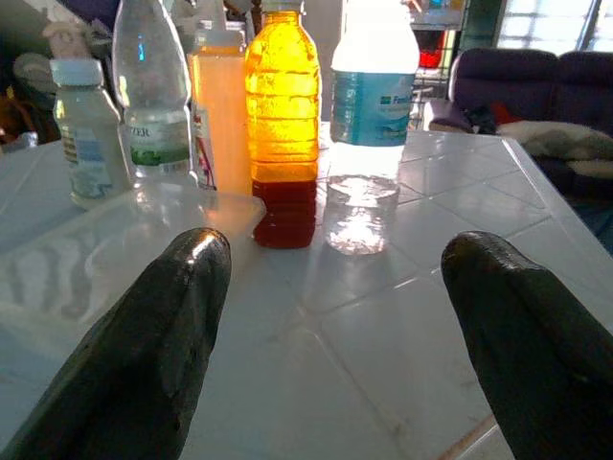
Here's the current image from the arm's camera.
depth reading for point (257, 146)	297 mm
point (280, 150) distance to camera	295 mm
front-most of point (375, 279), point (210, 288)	Point (210, 288)
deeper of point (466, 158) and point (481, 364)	Point (466, 158)
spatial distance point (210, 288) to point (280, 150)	223 mm
